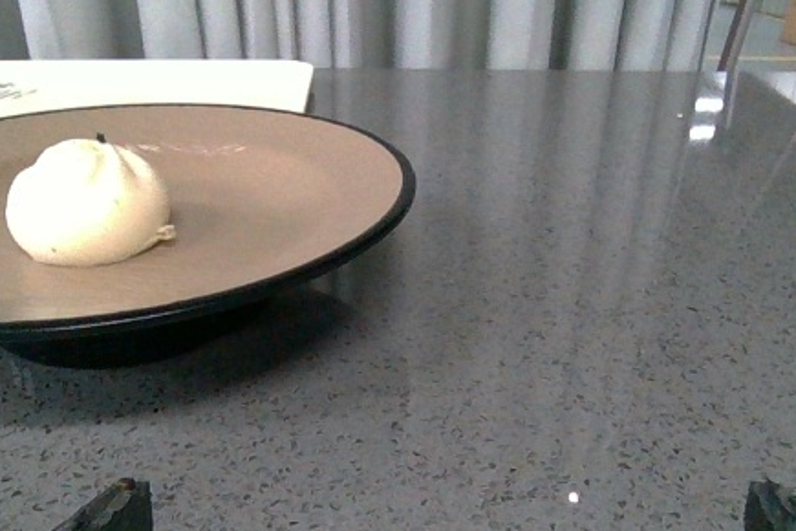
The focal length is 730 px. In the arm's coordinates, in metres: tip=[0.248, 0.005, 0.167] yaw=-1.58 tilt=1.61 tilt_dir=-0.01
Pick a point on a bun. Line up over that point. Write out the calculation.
Bun: at (90, 202)
Spot straight below the gripper: below the image
Error right in the image ≈ -0.106 m
Error up in the image ≈ 0.162 m
Image right, in the arm's axes = (cos(yaw), sin(yaw)) = (cos(-1.58), sin(-1.58)) = (-0.009, -1.000)
Image up, in the arm's axes = (-sin(yaw), cos(yaw)) = (1.000, -0.009)
Move = error right * image right + error up * image up = -0.106 * (-0.009, -1.000) + 0.162 * (1.000, -0.009) = (0.163, 0.105) m
Target = tip + move = (0.248, 0.005) + (0.163, 0.105) = (0.411, 0.110) m
Length of the move = sqrt(0.163^2 + 0.105^2) = 0.194 m
Already lined up (within 0.02 m)? 0.194 >= 0.02, so no
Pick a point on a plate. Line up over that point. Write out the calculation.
Plate: at (302, 185)
Spot straight below the gripper: below the image
Error right in the image ≈ -0.041 m
Error up in the image ≈ 0.232 m
Image right, in the arm's axes = (cos(yaw), sin(yaw)) = (cos(-1.58), sin(-1.58)) = (-0.009, -1.000)
Image up, in the arm's axes = (-sin(yaw), cos(yaw)) = (1.000, -0.009)
Move = error right * image right + error up * image up = -0.041 * (-0.009, -1.000) + 0.232 * (1.000, -0.009) = (0.232, 0.039) m
Target = tip + move = (0.248, 0.005) + (0.232, 0.039) = (0.480, 0.044) m
Length of the move = sqrt(0.232^2 + 0.039^2) = 0.235 m
Already lined up (within 0.02 m)? 0.235 >= 0.02, so no
